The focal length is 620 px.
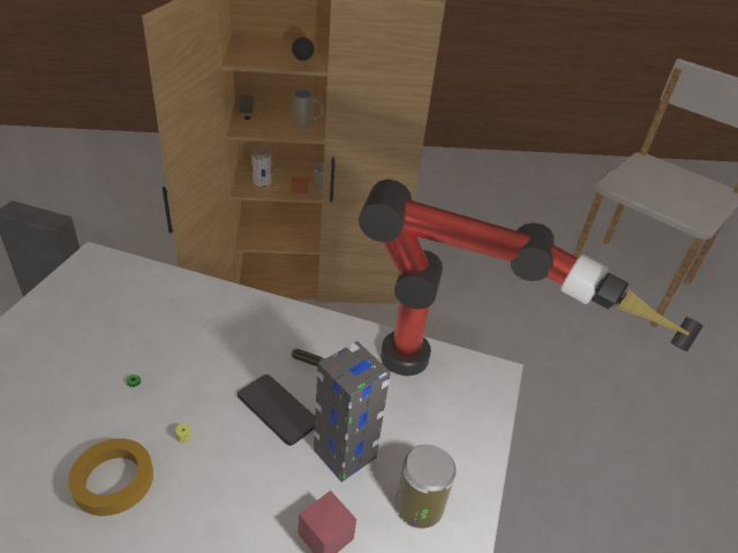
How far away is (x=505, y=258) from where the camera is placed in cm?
102.6

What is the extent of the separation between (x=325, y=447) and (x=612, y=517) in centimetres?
121.8

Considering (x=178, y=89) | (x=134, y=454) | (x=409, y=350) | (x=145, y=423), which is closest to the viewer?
(x=134, y=454)

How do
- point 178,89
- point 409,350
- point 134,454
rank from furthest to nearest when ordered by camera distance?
point 178,89
point 409,350
point 134,454

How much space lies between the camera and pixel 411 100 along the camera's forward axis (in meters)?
1.864

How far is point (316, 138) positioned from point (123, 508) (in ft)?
4.379

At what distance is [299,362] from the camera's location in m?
1.132

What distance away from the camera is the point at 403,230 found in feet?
3.153

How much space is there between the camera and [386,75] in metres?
1.808

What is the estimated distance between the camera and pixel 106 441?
3.099ft

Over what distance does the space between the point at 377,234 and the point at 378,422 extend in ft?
0.931

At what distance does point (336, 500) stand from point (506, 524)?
104.8cm

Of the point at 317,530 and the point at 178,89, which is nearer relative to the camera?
the point at 317,530

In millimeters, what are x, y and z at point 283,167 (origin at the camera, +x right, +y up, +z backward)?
(-311, 394, -2236)

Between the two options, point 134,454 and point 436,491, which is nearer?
point 436,491

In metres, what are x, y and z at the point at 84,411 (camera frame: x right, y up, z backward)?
(-0.464, -0.221, -1.011)

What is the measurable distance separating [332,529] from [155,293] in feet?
2.079

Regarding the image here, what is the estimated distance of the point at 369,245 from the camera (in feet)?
7.256

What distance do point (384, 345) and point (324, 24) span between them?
1.258m

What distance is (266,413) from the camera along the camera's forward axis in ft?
3.379

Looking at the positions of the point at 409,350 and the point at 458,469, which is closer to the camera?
the point at 458,469

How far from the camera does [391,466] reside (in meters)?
0.983

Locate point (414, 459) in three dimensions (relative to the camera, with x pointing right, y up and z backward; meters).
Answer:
(0.064, -0.257, -0.868)
